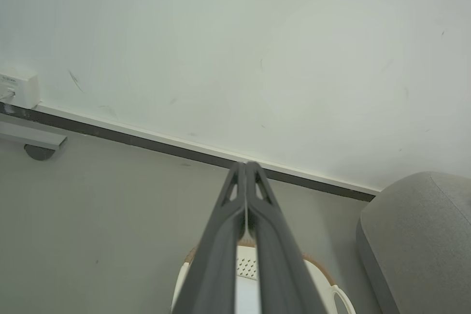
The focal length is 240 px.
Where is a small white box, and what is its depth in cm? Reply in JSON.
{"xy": [17, 87], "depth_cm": 59.7}
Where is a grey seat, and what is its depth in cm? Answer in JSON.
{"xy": [449, 264], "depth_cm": 42.6}
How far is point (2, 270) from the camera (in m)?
0.411
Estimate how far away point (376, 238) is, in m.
0.598
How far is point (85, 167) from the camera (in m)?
0.646
